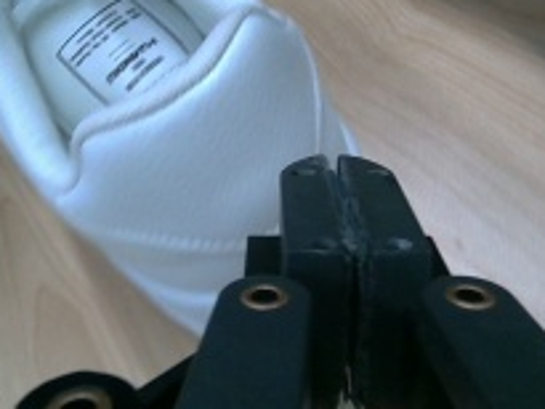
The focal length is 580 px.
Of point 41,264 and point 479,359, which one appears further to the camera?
point 41,264

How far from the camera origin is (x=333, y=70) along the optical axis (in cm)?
23.8

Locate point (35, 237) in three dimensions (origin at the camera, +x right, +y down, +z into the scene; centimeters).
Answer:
(-9.9, 1.4, 24.6)

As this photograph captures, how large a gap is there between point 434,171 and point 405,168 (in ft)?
0.033

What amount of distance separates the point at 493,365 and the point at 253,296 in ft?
0.096

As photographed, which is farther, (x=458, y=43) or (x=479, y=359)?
(x=458, y=43)

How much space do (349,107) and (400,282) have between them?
6.13 inches

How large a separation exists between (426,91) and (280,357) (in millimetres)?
175

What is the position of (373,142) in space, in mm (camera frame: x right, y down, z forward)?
(38, -23, 213)

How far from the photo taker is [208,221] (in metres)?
0.123

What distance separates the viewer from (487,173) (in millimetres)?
190

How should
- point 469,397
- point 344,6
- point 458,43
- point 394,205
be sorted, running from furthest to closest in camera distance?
point 344,6 > point 458,43 > point 394,205 > point 469,397

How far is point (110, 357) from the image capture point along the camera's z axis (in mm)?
204

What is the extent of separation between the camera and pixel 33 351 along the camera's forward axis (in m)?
0.216

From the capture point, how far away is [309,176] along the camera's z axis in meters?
0.103

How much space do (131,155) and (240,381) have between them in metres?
0.062

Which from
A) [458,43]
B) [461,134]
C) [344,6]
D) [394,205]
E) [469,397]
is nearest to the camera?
[469,397]

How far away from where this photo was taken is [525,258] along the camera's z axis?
0.172 meters

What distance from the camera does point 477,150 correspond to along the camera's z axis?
19.6 cm

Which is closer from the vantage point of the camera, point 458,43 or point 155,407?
point 155,407

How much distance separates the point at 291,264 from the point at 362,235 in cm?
1.1

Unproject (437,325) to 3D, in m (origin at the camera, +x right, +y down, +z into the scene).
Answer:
(0.019, 0.014, 0.067)

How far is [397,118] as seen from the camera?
8.42 inches
